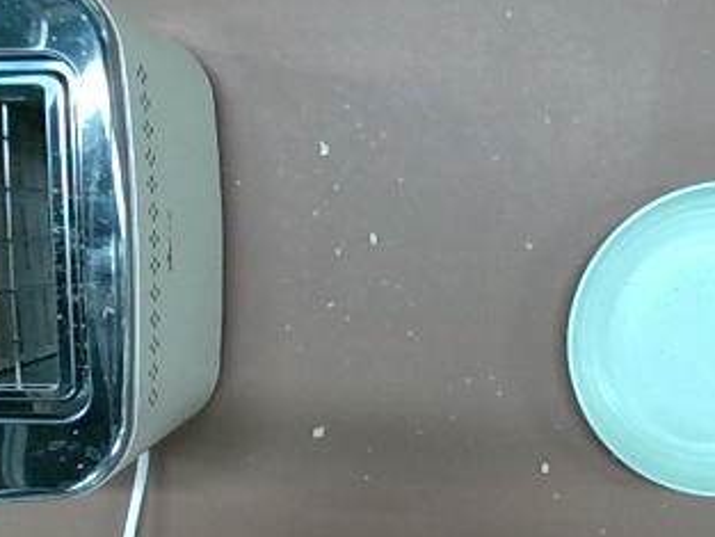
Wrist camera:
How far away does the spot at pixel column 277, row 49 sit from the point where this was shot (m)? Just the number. 0.574
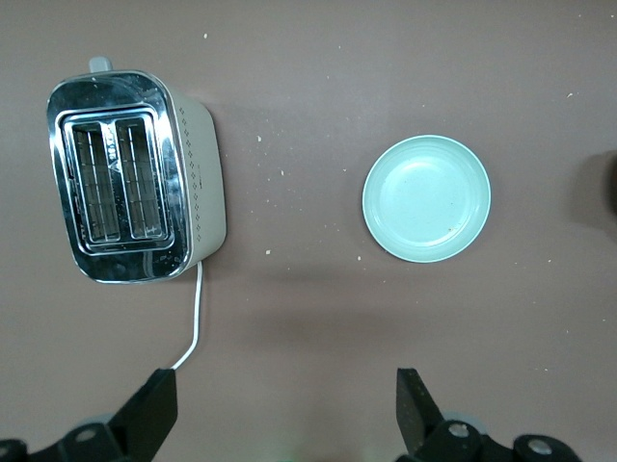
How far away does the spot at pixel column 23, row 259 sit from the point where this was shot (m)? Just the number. 0.643
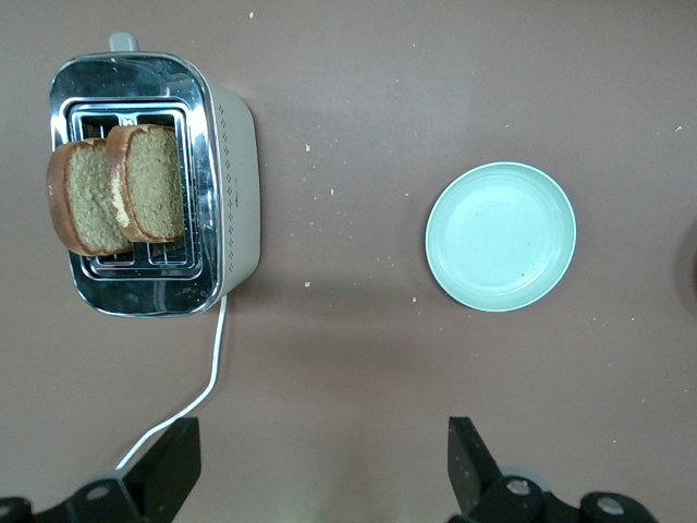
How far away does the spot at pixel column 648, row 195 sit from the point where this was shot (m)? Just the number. 0.559
